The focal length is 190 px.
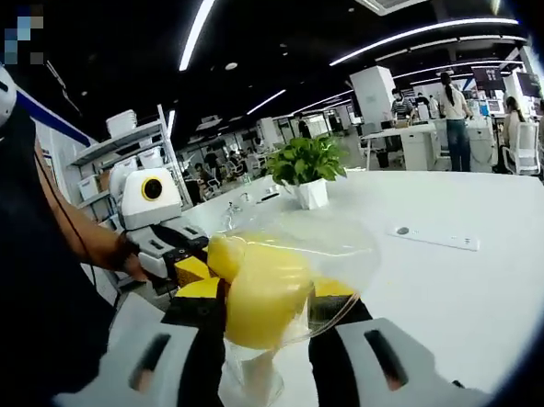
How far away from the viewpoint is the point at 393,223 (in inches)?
21.16

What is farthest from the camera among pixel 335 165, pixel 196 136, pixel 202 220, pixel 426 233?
pixel 196 136

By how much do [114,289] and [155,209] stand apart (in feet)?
9.352

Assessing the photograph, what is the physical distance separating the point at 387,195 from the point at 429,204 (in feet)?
0.725

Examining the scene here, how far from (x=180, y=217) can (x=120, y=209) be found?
3.01 inches

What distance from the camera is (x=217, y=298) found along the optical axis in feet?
0.307

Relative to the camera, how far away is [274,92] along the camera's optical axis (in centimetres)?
477.1

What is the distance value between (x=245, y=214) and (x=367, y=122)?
481.2 centimetres

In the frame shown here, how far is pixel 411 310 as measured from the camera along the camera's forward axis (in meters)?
0.248

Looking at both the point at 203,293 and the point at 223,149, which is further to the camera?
the point at 223,149

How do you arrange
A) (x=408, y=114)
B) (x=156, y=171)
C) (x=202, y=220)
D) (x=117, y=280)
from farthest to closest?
(x=408, y=114), (x=117, y=280), (x=202, y=220), (x=156, y=171)

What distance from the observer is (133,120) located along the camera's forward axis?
1.848m

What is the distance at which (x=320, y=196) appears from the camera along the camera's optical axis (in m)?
0.842

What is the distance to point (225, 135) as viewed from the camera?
222.32 inches

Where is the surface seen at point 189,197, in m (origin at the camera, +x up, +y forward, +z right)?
(0.056, 2.050, -0.933)

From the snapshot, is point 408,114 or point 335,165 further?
point 408,114

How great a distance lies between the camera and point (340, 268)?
45.0 centimetres

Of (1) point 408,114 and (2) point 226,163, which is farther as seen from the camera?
(2) point 226,163

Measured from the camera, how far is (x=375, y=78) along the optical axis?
142.28 inches

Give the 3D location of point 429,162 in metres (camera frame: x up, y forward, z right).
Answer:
(0.613, 2.258, 2.493)

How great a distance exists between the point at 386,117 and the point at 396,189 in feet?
14.399

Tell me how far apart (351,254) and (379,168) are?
389.3 cm

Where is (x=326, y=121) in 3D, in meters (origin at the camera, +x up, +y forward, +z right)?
(2.379, 5.158, 1.606)
